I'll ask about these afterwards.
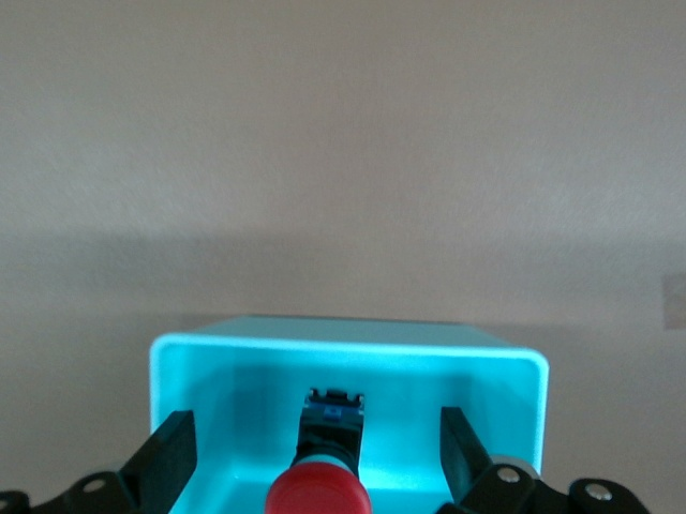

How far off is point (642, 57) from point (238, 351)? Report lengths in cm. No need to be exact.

25 cm

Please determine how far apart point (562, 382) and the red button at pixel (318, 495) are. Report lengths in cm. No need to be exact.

14 cm

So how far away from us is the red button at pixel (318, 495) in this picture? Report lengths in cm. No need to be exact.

14 cm

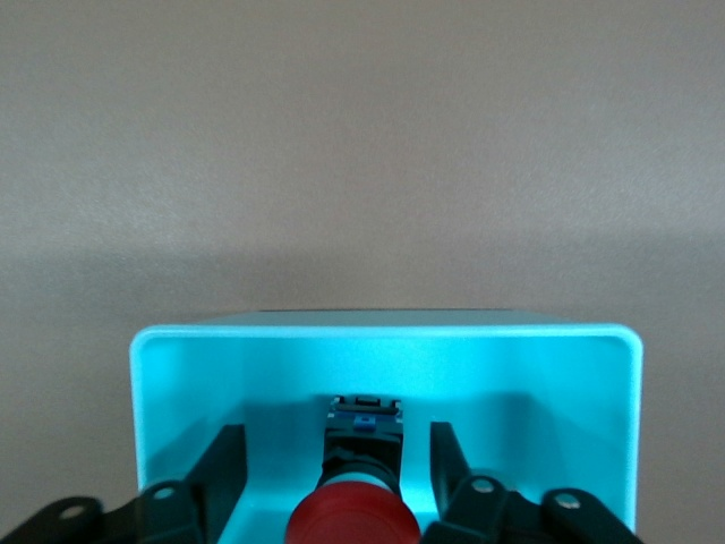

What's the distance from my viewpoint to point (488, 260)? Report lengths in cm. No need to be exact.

19 cm

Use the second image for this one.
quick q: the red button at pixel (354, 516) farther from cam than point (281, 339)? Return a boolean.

false

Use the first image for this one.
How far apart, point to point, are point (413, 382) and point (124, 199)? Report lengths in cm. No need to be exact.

18 cm

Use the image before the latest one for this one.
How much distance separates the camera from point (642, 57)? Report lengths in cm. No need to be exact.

20 cm

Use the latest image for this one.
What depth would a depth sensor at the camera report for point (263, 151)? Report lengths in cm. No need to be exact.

19 cm

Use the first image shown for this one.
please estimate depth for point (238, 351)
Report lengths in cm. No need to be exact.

22 cm

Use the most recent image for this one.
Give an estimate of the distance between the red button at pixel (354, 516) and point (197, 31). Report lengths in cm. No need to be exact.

19 cm

